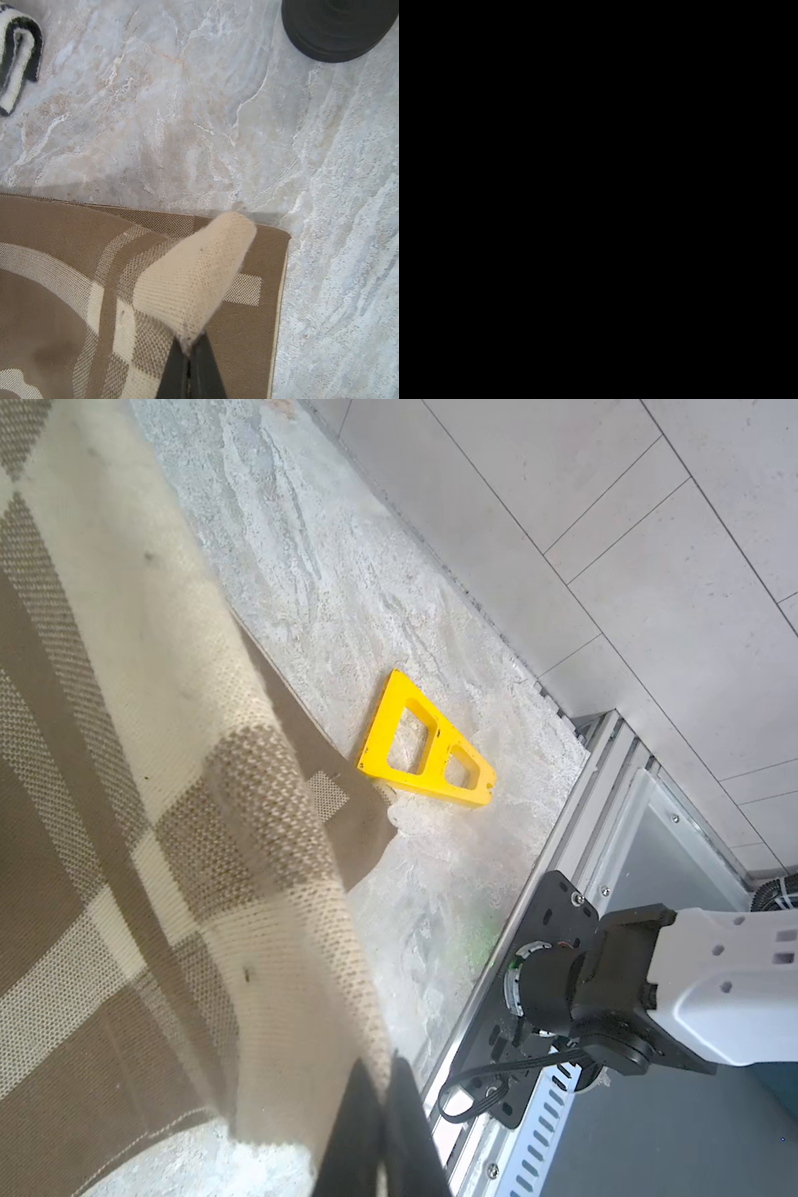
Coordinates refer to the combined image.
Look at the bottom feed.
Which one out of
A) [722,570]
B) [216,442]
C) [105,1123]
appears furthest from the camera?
[722,570]

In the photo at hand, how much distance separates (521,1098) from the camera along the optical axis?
13.92 inches

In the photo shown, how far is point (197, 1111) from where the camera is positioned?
24.6 cm

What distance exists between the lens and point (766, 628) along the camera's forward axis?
1.353 ft

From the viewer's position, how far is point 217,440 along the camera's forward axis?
35.9 cm

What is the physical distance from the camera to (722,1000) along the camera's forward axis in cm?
22.1

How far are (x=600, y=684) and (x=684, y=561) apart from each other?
5.46 inches

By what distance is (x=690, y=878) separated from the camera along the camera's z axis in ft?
1.758

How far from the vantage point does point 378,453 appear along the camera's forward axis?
455mm

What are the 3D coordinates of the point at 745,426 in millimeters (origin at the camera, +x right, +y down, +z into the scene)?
(246, -248, 334)

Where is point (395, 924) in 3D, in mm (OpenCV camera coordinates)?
(-3, 93, 344)

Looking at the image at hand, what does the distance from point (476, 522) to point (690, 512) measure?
0.187 meters

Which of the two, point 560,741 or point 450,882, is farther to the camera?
point 560,741

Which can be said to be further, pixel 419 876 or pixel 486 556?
pixel 486 556

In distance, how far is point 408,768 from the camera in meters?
0.380

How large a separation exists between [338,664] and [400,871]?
0.545ft

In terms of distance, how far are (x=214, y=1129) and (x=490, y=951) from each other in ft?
0.767
